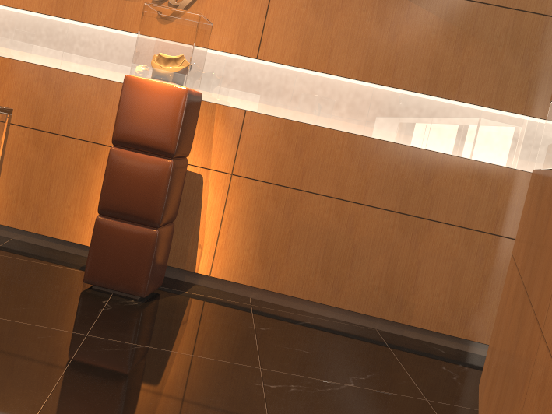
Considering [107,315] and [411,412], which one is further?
[107,315]

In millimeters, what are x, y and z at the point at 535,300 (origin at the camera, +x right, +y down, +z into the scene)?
(916, 331, 2469)

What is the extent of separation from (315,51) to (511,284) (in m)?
2.46

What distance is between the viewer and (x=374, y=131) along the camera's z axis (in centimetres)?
527

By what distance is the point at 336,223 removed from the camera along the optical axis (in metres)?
5.36

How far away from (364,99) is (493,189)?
3.88 ft

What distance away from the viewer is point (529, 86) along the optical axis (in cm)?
511

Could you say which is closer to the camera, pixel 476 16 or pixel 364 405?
pixel 364 405

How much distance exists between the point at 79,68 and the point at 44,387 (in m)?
3.06

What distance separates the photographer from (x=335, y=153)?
531 centimetres

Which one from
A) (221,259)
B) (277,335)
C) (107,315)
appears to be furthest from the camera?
(221,259)

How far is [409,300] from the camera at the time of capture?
535 centimetres

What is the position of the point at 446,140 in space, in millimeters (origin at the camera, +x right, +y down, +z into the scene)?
(1287, -504, 5215)

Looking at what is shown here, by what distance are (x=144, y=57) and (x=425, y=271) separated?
103 inches

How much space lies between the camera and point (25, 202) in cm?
561

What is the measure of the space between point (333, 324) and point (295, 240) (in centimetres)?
70

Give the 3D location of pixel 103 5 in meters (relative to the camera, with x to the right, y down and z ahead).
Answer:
(-1.37, -1.60, 5.40)

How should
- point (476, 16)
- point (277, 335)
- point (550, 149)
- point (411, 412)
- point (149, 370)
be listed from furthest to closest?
point (476, 16) > point (277, 335) > point (411, 412) > point (149, 370) > point (550, 149)

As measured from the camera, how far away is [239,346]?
4300 mm

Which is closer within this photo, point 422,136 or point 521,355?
point 521,355

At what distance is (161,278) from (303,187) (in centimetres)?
128

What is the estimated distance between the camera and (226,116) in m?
5.37

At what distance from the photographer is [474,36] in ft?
16.8
